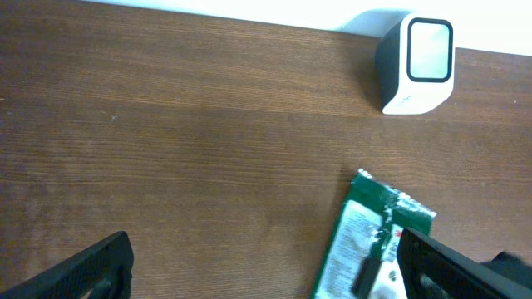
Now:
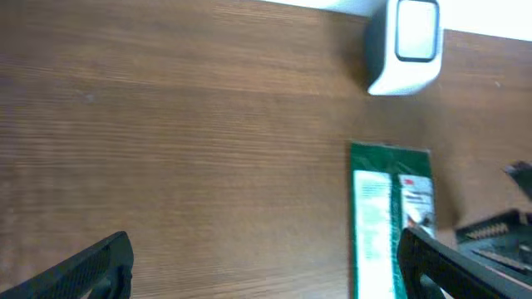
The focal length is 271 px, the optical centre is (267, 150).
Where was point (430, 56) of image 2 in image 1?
[443, 77]
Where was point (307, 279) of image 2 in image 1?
out of view
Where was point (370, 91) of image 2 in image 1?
[383, 111]
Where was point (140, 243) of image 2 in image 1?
[158, 260]
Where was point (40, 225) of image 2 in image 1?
[64, 240]
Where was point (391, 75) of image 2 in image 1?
[404, 95]
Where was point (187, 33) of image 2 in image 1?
[206, 56]
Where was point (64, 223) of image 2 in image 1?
[87, 239]
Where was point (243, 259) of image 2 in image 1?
[258, 278]
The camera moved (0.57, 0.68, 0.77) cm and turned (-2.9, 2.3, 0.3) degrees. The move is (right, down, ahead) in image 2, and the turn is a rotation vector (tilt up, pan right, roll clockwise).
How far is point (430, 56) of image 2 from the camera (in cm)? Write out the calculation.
Same point in image 1: (443, 77)
Lens distortion: small
With the camera's turn undone = (443, 77) rotated by (2.9, -2.3, -0.3) degrees = (430, 63)
Disparity in y = 63 - 56 = 7 px, too small to triangulate
Depth ≈ 37.2 cm
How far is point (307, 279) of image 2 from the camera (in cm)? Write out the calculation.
Same point in image 1: out of view, so can't triangulate
Depth ≈ 33.6 cm
